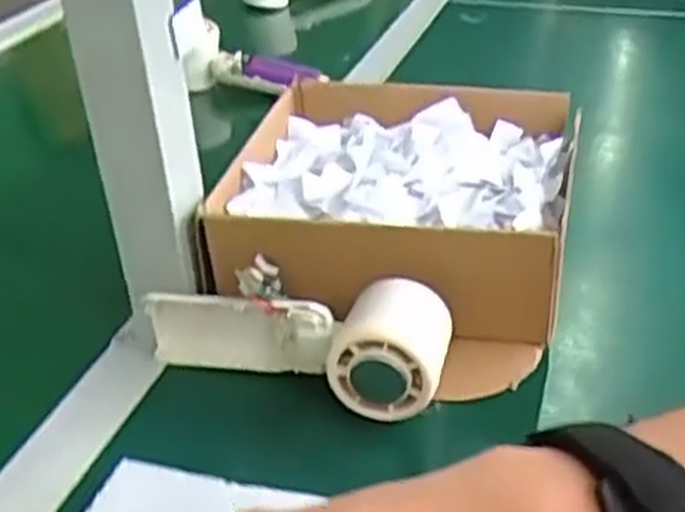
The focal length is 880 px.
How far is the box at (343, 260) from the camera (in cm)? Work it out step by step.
Edges: (200, 220), (568, 220)
True span ≈ 23.5 cm
Span in pixels = 568 − 200 = 368 px
Distance from the camera = focal length × true span ÷ span in pixels = 880 × 23.5 ÷ 368 = 56.2 cm
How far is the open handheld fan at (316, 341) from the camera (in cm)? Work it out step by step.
Edges: (156, 357), (452, 335)
True span ≈ 15.9 cm
Span in pixels = √((452 − 156)² + (357 − 335)²) = 297 px
Distance from the camera = focal length × true span ÷ span in pixels = 880 × 15.9 ÷ 297 = 47.1 cm
